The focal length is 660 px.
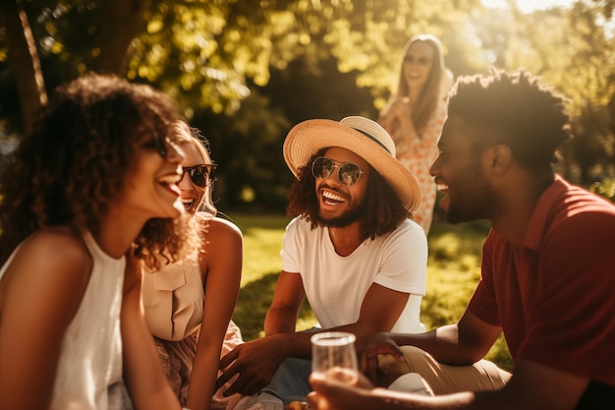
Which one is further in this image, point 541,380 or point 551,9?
point 551,9

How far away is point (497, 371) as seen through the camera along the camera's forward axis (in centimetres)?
356

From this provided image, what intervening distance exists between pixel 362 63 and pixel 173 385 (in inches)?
489

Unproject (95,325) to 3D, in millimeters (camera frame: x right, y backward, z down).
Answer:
(-843, -2623, 481)

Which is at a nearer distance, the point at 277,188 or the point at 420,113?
the point at 420,113

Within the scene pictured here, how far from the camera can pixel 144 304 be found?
11.9 ft

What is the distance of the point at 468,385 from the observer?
133 inches

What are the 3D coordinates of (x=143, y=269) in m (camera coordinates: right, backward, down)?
(-0.82, -3.30, 0.32)

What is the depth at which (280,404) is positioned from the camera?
3697 millimetres

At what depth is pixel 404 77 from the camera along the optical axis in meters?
7.32

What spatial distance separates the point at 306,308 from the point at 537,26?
12.2 metres

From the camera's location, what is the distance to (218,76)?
1498 cm

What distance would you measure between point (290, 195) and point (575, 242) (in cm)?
256

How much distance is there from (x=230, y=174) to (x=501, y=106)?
22.5 metres

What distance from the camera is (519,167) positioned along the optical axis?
287 centimetres

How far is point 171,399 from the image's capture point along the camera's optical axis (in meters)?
3.02

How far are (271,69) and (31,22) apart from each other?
1527 centimetres

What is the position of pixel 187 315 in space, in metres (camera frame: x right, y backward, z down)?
(-0.67, -3.68, 0.62)

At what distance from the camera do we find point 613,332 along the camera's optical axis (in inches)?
93.5

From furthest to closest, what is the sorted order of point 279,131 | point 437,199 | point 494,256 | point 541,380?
point 279,131, point 437,199, point 494,256, point 541,380

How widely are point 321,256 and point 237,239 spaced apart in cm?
82

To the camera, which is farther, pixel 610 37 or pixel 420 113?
pixel 610 37

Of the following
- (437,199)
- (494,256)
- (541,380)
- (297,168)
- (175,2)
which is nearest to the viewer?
(541,380)
